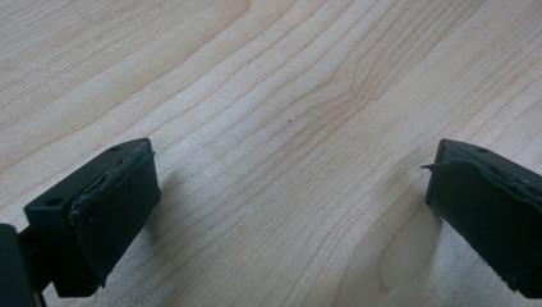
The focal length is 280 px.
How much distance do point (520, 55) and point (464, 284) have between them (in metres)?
0.10

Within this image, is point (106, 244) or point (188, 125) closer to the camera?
point (106, 244)

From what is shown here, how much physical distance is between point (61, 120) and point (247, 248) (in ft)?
0.29

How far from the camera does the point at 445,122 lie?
0.11 metres

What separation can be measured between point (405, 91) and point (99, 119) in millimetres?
122

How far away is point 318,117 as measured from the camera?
108 mm

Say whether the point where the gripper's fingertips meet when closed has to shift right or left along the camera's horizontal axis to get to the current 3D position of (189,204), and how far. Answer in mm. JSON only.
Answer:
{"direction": "left", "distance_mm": 38}

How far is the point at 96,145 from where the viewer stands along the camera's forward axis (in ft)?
0.34

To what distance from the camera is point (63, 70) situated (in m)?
0.12

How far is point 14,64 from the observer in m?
0.12

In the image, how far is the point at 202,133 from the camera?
0.344 feet

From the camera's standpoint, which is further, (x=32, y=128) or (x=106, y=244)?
(x=32, y=128)

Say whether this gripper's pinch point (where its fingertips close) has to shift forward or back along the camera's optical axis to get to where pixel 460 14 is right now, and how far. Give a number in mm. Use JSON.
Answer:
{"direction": "forward", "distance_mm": 18}

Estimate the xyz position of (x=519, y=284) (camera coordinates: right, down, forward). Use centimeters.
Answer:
(5.5, 2.9, 6.1)

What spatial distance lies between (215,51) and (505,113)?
0.12 metres

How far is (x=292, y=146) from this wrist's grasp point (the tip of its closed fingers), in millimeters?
10

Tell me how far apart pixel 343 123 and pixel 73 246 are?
3.54 inches

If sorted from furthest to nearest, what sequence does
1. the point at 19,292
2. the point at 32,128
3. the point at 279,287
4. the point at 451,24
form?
1. the point at 451,24
2. the point at 32,128
3. the point at 279,287
4. the point at 19,292

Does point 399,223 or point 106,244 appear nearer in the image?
point 106,244

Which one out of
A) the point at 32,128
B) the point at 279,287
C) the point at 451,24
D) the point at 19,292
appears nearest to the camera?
the point at 19,292

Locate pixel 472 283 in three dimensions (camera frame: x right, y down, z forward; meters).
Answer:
(0.062, 0.040, 0.085)

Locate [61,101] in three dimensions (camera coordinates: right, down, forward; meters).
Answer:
(-0.084, -0.021, 0.110)

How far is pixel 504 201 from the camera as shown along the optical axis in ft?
0.20

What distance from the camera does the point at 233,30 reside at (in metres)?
0.12

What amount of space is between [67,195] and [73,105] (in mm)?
70

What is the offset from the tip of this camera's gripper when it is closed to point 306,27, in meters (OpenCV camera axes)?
(0.006, -0.059, 0.014)

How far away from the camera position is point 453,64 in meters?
0.12
